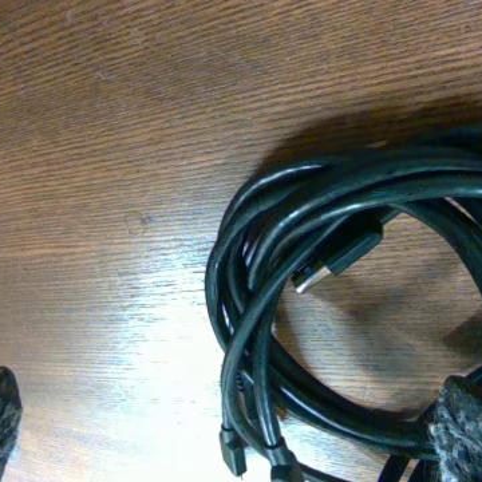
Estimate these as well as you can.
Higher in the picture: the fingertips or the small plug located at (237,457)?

the fingertips

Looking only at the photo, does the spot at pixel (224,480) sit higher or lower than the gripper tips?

lower

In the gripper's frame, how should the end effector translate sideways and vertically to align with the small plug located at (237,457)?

right 1 millimetre, down 115 millimetres

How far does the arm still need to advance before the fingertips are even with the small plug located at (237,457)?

72 millimetres

